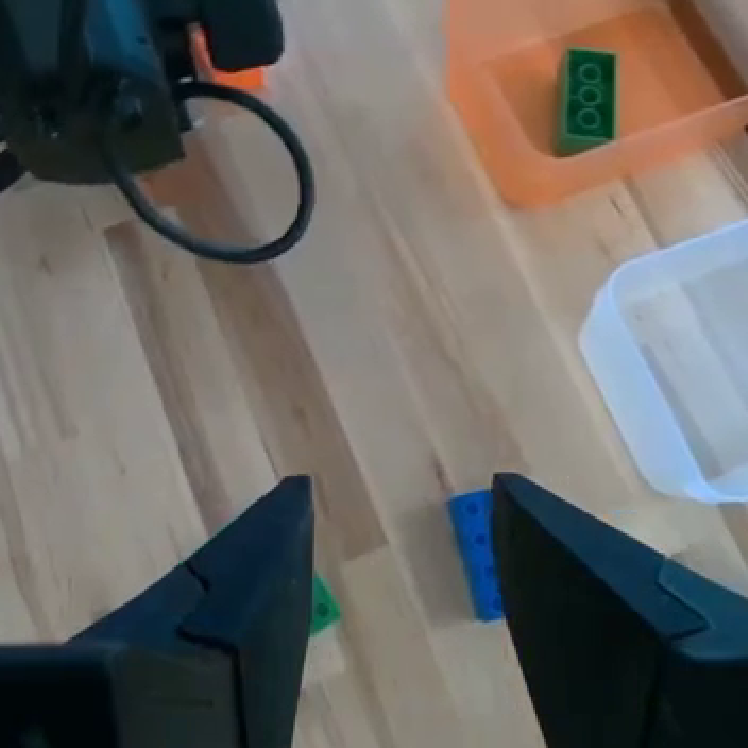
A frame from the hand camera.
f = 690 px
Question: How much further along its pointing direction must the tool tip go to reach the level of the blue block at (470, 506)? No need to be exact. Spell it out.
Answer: Twenty-two centimetres.

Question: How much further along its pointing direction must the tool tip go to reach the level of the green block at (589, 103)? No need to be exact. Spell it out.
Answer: Thirty-seven centimetres.

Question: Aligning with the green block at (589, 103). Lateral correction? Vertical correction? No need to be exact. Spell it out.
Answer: Right fourteen centimetres / up seven centimetres.

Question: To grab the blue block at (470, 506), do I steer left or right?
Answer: Right.

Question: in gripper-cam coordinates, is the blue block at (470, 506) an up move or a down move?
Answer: Down.

